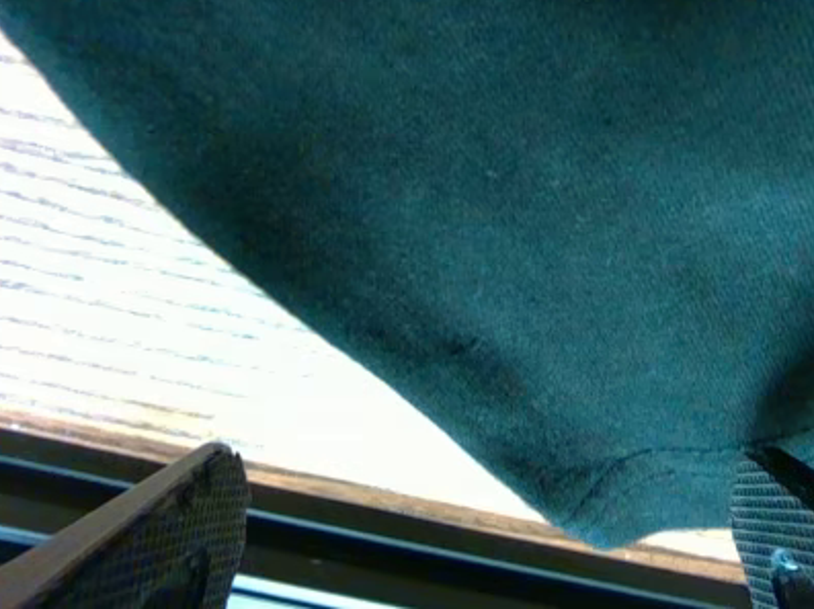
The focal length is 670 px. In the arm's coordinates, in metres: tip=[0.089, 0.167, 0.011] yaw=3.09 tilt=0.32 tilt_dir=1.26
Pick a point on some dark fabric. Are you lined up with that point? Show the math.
Dark fabric: at (665, 146)
Going straight down, the gripper lands at: (497, 378)
Offset right in the picture ≈ 0.020 m
Offset up in the picture ≈ 0.044 m
Picture right, in the arm's axes = (cos(yaw), sin(yaw)) = (cos(3.09), sin(3.09)) = (-0.999, 0.052)
Picture up, in the arm's axes = (-sin(yaw), cos(yaw)) = (-0.052, -0.999)
Move = offset right * picture right + offset up * picture up = 0.020 * (-0.999, 0.052) + 0.044 * (-0.052, -0.999) = (-0.022, -0.043) m
Target = tip + move = (0.089, 0.167) + (-0.022, -0.043) = (0.067, 0.124) m
Distance to move = sqrt((-0.022)^2 + (-0.043)^2) = 0.048 m
Lined up (within 0.02 m)? 0.048 >= 0.02, so no
